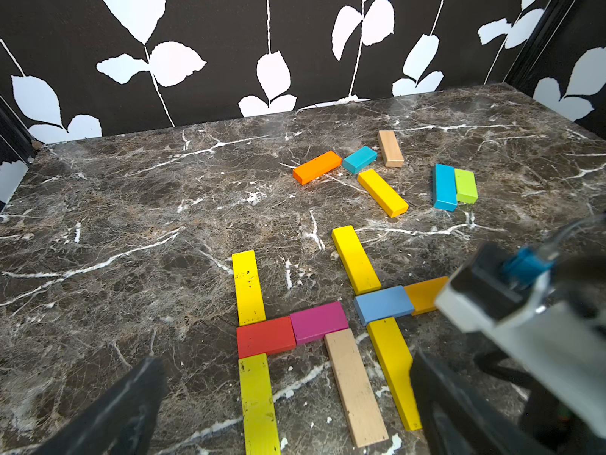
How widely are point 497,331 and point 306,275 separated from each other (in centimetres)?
20.4

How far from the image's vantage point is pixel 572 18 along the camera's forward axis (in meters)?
0.616

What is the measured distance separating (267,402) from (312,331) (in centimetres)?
7.5

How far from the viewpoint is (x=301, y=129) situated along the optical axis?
539 millimetres

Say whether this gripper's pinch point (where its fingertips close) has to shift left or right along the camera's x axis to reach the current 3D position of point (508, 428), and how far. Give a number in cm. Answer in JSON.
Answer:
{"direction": "right", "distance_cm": 5.6}

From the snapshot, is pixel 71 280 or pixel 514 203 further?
pixel 514 203

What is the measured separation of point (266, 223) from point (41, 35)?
49.3 centimetres

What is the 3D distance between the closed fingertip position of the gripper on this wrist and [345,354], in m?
0.191

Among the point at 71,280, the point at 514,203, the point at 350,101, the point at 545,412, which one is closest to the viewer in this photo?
the point at 545,412

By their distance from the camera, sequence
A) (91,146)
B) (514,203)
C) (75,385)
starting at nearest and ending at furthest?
(75,385) < (514,203) < (91,146)

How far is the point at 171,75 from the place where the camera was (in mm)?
493

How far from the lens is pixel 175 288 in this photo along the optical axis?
12.23 inches

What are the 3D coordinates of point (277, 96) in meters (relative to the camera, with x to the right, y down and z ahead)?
(-0.064, -0.290, 0.593)

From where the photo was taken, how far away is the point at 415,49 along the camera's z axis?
2.007 ft

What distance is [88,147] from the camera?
47.2 centimetres

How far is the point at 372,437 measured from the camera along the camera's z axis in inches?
8.98

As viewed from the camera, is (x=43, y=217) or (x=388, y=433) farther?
(x=43, y=217)

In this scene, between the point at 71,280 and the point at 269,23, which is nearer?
the point at 71,280

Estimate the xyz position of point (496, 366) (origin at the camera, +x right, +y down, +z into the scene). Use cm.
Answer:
(17.2, 11.6, 24.6)

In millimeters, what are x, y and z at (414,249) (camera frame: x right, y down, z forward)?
(153, 28, 367)

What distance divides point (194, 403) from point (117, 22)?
570 millimetres

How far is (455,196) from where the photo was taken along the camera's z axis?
0.415 m

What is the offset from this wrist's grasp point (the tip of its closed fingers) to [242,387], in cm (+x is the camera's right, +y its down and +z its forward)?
(-5.1, 9.4, 14.6)

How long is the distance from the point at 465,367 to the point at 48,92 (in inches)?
30.51

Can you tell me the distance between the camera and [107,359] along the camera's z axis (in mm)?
258

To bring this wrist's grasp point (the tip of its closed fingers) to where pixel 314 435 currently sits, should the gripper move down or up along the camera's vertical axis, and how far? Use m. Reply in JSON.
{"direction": "down", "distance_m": 0.128}

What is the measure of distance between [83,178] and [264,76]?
0.404m
